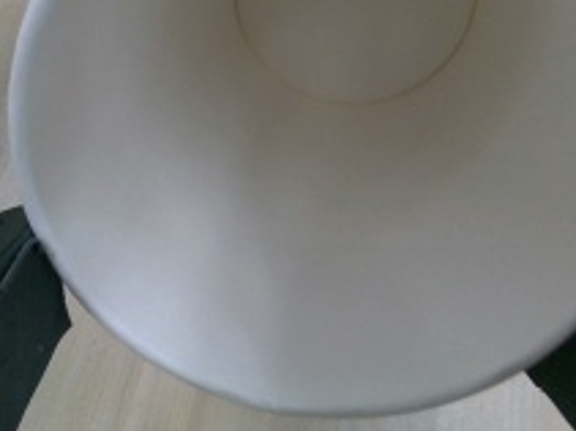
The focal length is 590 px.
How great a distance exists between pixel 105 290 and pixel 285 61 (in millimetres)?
59

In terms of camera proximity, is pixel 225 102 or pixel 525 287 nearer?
pixel 525 287

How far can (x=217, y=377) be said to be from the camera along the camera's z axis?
81mm

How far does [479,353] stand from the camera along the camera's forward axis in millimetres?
78

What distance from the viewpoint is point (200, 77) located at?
100 millimetres

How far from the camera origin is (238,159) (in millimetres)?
101

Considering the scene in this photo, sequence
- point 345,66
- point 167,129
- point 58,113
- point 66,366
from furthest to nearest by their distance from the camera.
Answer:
point 66,366 > point 345,66 > point 167,129 > point 58,113

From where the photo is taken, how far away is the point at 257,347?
0.085 m

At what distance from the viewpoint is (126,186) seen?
86 mm

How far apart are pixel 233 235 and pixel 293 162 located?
19 millimetres

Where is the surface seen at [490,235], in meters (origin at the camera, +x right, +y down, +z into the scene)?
(0.027, 0.003, 0.084)

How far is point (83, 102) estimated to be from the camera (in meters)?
0.078

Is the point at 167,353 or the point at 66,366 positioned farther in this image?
the point at 66,366

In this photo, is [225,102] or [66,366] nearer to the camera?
[225,102]

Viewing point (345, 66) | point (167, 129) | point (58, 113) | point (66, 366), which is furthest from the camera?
point (66, 366)

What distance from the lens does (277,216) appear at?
9.8 cm

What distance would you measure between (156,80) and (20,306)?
4.0 cm

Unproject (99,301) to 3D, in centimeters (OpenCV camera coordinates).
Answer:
(-2.6, 1.2, 7.9)

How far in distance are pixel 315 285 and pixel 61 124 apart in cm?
4.4

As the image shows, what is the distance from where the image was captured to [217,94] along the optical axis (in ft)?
0.338

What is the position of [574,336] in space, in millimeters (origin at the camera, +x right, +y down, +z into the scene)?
(35, 15, 77)
